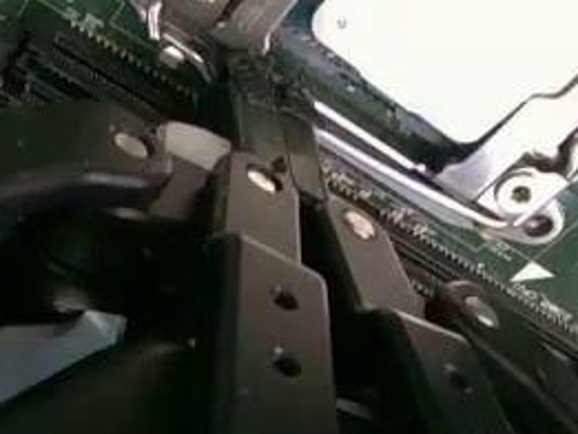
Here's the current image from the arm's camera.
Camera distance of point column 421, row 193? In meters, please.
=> 0.17 meters
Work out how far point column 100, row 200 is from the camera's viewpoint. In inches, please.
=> 4 inches
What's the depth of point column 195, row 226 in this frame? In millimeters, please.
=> 111 millimeters
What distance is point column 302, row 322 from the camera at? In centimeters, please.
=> 9 centimeters
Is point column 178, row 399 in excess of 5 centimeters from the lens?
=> Yep
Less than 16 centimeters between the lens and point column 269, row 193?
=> Yep
